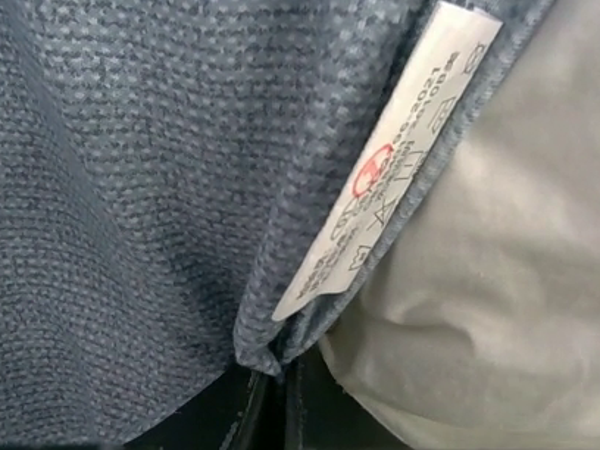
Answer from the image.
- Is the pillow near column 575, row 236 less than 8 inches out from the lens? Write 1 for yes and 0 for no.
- 1
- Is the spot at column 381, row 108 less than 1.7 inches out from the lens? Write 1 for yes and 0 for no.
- 0
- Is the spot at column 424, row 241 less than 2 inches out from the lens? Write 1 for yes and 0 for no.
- 0
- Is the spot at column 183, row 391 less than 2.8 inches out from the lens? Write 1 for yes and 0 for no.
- 0
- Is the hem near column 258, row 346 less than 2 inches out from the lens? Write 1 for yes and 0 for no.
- 0
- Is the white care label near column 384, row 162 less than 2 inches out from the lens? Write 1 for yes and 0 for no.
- 0
